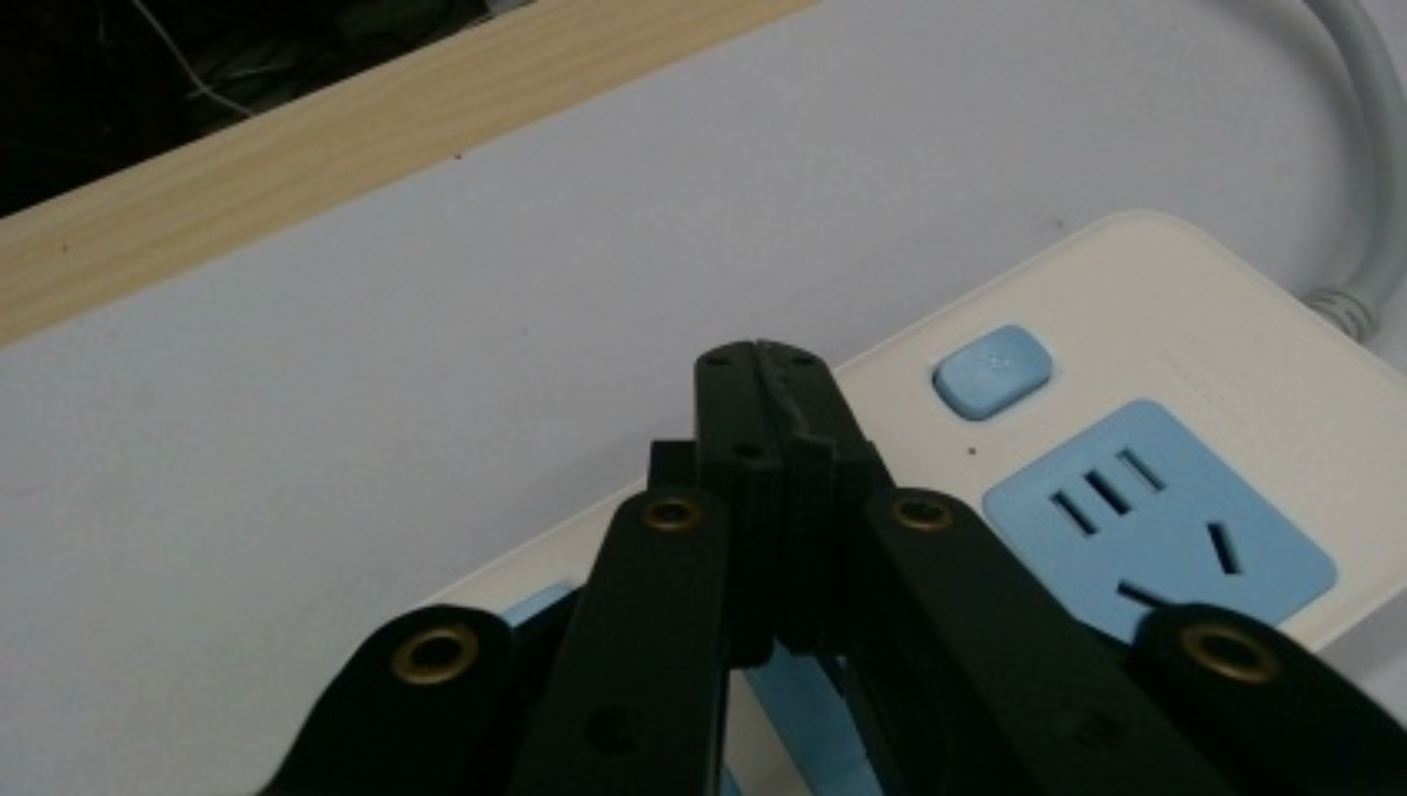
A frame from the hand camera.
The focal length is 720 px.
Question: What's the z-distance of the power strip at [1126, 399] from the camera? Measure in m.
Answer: Approximately 0.113 m

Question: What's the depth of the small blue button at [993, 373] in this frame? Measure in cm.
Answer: Approximately 11.7 cm

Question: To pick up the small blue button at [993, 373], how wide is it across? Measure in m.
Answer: Approximately 0.012 m

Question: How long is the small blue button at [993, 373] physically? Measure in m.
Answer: Approximately 0.019 m

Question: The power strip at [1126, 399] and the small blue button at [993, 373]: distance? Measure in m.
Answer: Approximately 0.020 m

